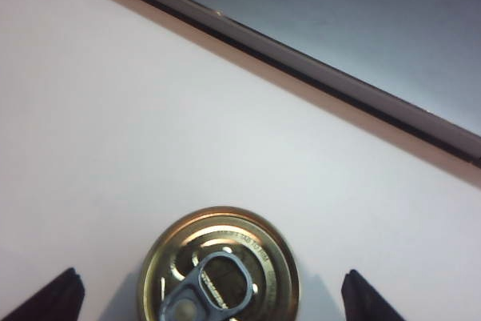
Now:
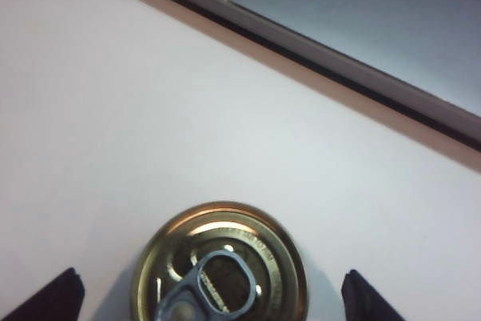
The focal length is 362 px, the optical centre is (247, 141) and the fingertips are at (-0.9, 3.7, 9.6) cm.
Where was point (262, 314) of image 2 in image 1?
[258, 310]
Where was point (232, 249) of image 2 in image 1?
[230, 250]
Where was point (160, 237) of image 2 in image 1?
[163, 240]
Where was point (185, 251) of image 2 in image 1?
[187, 253]
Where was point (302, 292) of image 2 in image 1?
[295, 289]
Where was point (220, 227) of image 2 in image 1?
[220, 230]
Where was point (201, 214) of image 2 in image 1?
[202, 218]
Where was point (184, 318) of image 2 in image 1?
[186, 314]
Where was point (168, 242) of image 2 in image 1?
[171, 245]
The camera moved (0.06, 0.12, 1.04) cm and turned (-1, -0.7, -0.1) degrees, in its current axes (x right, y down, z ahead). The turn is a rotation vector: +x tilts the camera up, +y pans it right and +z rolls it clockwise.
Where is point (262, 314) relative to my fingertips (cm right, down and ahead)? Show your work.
Match in image 1: (258, 310)
Lens distortion: small
With the camera's turn undone = (258, 310) rotated by (1, 0.7, 0.1) degrees = (262, 302)
Parallax in y = 302 - 314 = -12 px
Pixels from centre = 302 - 141 = 161 px
Depth = (focal length * move down - pixels from centre * move ahead) / parallax = (362 * 0.12 - 161 * 1.04) / (-12) = (43.44 - 167.44) / (-12) = -124 / (-12) = 10.3 cm
Right of the camera = (x - centre x) * depth / focal length = (262 - 247) * 10.3 / 362 = 0.4 cm
Down from the camera = (y - centre y) * depth / focal length = (314 - 141) * 10.3 / 362 = 4.9 cm
From the fingertips = (right, down, depth) - fingertips = (0.4, 4.9, 10.3) - (-0.9, 3.7, 9.6) = (1.3, 1.2, 0.7) cm
Between the fingers? maybe
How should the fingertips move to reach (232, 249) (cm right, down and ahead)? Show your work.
Match in image 1: (230, 250)
Lens distortion: small
With the camera's turn undone = (230, 250) rotated by (1, 0.7, 0.1) degrees = (234, 243)
Parallax in y = 243 - 249 = -6 px, too small to triangulate
Estimated depth: about 12.0 cm
Right of the camera = (x - centre x) * depth / focal length = (232 - 247) * 12.0 / 362 = -0.5 cm
Down from the camera = (y - centre y) * depth / focal length = (249 - 141) * 12.0 / 362 = 3.6 cm
From the fingertips = (right, down, depth) - fingertips = (-0.5, 3.6, 12.0) - (-0.9, 3.7, 9.6) = (0.4, -0.1, 2.4) cm
Between the fingers? no
